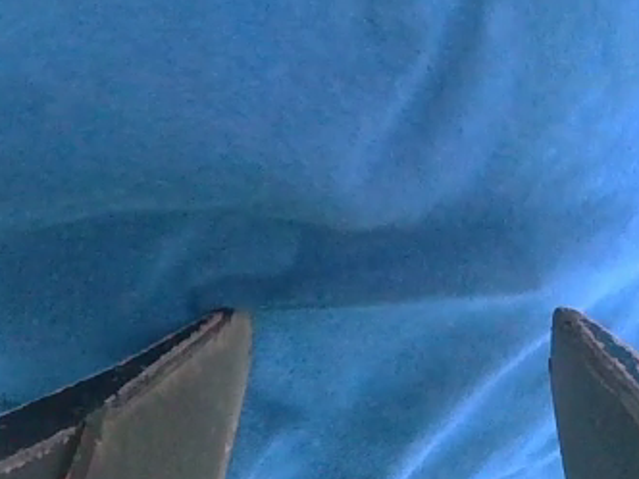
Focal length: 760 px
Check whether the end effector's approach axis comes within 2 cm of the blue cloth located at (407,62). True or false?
false
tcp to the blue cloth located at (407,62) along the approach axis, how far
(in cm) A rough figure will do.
3 cm
